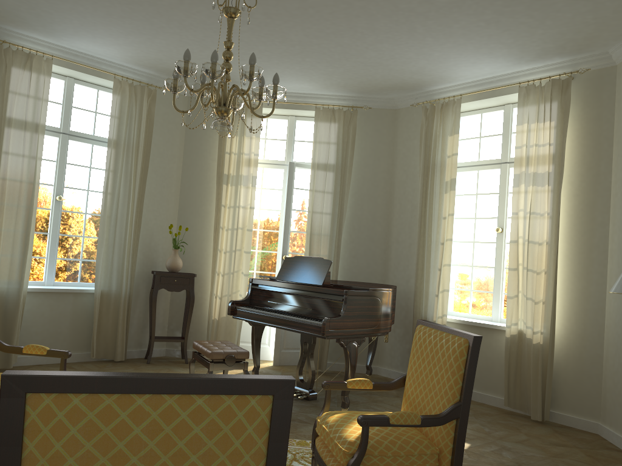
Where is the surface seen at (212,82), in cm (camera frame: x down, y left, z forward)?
(-83, 54, 296)

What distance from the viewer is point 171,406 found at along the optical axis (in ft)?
4.19

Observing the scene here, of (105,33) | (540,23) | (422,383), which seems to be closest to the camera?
(422,383)

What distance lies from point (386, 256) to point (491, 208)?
1.46m

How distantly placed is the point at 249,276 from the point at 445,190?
9.56ft

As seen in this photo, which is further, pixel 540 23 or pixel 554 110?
pixel 554 110

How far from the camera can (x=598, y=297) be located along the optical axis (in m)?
5.10

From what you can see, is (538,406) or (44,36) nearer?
(538,406)

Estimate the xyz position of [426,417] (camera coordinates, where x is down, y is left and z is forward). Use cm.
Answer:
(86, -54, 251)

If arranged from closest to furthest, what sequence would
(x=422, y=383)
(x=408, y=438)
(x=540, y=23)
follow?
1. (x=408, y=438)
2. (x=422, y=383)
3. (x=540, y=23)

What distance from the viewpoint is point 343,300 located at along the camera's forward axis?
15.9ft

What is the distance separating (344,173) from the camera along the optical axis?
22.7 feet

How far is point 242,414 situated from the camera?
133cm

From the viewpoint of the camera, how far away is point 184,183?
23.7 ft

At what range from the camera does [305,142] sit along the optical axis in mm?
7503

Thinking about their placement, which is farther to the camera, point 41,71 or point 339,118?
point 339,118

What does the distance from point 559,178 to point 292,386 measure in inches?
189

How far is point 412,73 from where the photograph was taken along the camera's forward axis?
6092mm

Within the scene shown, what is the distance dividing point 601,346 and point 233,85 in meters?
4.15

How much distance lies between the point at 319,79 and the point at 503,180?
2.49m

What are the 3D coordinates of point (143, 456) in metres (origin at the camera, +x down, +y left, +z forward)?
(0.53, 0.40, 1.27)

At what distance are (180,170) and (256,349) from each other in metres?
2.74

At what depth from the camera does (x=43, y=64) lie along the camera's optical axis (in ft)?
19.4
